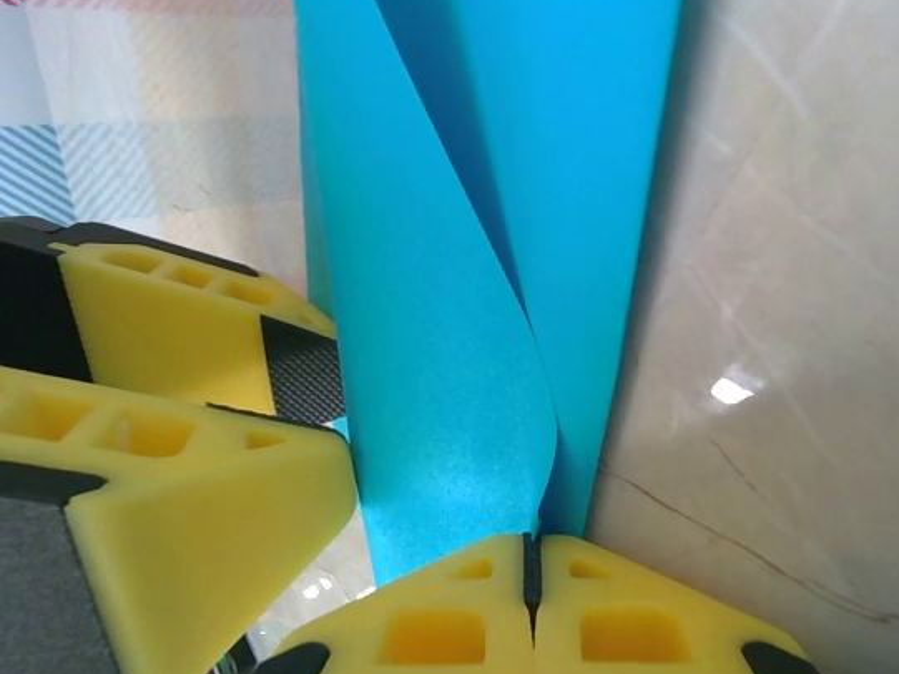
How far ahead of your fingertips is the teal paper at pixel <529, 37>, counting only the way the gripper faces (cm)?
0.9 centimetres

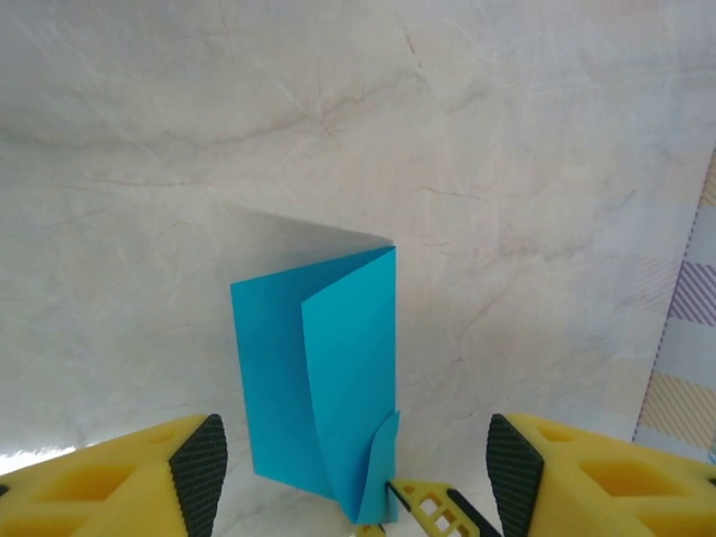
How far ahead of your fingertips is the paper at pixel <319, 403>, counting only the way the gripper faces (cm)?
9.1 centimetres

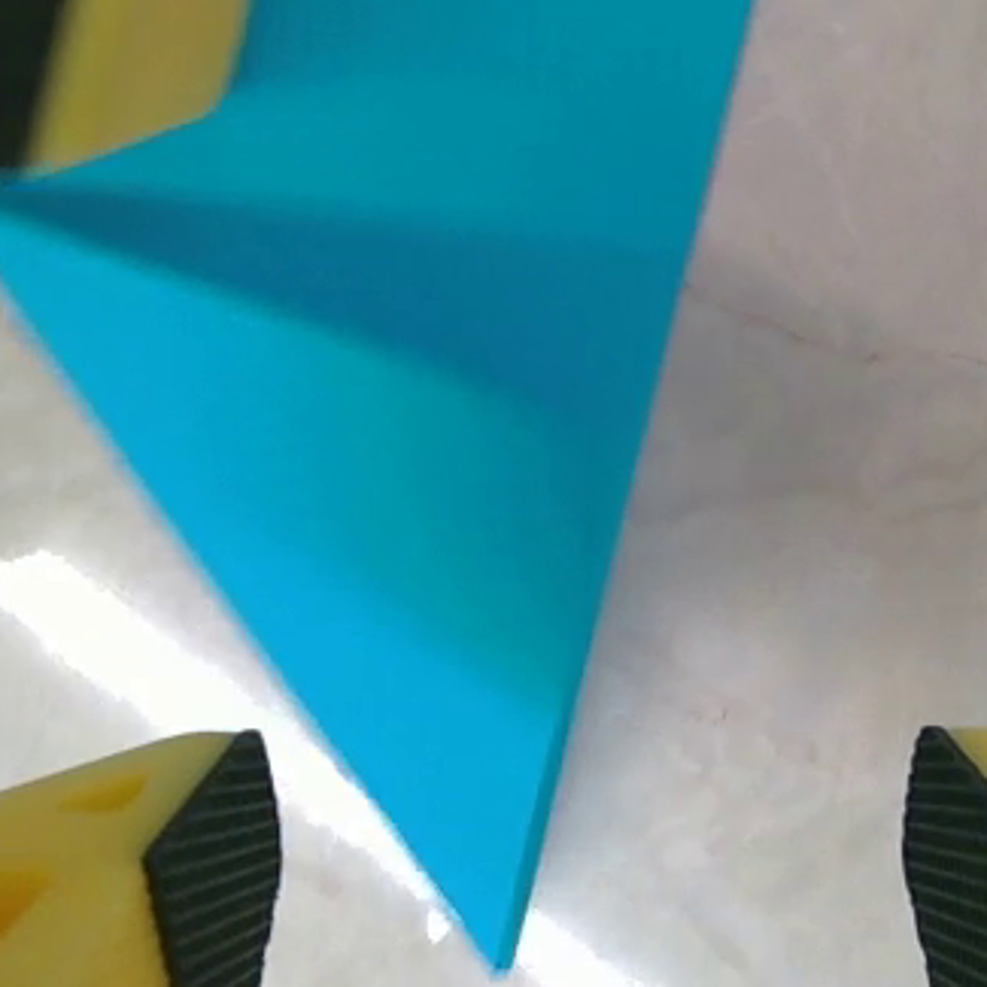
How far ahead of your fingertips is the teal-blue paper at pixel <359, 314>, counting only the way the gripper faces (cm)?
7.4 centimetres

